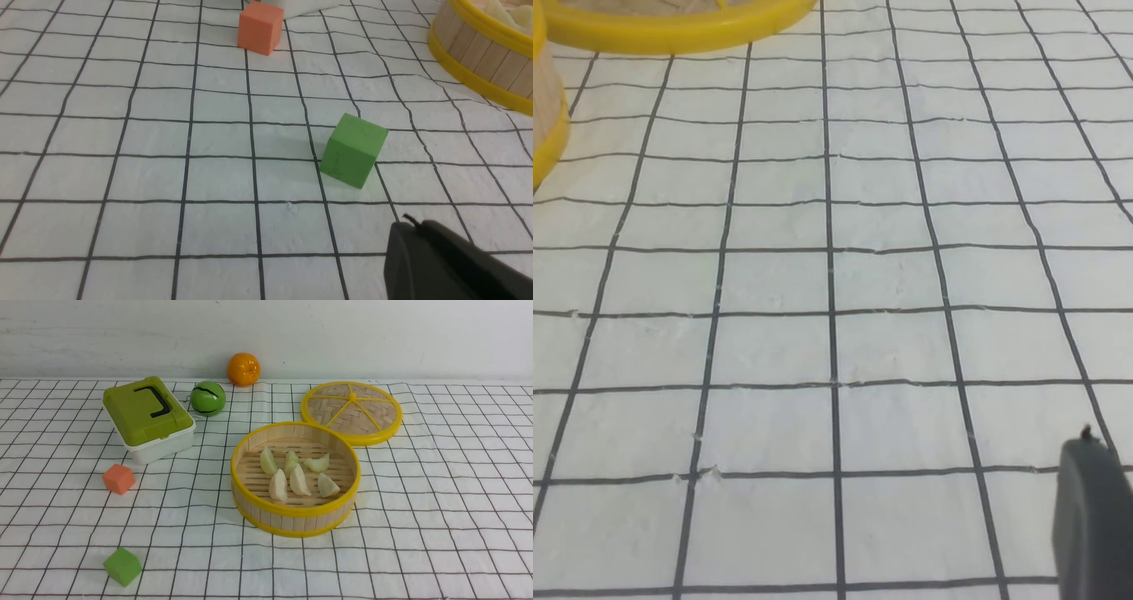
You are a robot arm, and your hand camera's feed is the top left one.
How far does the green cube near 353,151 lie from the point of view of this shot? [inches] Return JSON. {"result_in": 10.1}
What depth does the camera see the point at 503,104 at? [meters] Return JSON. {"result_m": 0.377}
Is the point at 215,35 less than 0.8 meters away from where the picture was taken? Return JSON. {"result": true}
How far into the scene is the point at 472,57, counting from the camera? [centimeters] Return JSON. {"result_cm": 38.3}
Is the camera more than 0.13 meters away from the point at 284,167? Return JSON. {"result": true}
